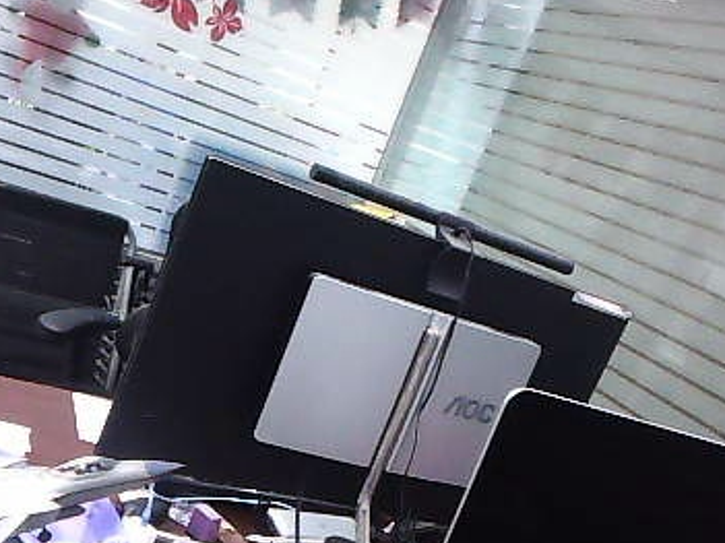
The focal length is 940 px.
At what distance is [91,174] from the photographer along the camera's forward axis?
271.3 centimetres

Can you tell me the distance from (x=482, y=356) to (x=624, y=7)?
1441 mm

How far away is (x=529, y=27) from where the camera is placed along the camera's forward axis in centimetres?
276.9

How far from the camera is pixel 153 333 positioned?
1132 mm

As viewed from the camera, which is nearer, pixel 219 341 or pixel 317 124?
pixel 219 341

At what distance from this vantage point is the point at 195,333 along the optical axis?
3.784 feet

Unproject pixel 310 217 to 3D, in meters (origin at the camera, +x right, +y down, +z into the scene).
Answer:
(-0.065, -0.068, 1.185)

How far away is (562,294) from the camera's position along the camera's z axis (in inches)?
54.50

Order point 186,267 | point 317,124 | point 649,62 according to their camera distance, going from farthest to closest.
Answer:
1. point 317,124
2. point 649,62
3. point 186,267

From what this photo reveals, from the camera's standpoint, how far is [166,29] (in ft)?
8.792

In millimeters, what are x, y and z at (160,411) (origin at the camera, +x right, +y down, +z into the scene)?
(-254, 176, 1159)

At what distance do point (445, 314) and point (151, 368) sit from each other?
400 mm

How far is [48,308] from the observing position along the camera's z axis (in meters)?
2.569

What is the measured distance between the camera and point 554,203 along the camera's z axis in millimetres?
2465

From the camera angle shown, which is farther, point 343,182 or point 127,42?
point 127,42

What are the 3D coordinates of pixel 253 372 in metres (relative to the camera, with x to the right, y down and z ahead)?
(-0.141, 0.130, 1.195)

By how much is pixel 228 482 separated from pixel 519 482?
59.8cm

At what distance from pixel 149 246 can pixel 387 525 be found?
1699mm

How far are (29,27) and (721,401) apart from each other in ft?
6.367

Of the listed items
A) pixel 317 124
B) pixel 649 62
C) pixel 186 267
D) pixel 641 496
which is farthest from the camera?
pixel 317 124

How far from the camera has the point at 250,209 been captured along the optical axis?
3.768 ft

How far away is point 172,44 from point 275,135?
0.428 metres
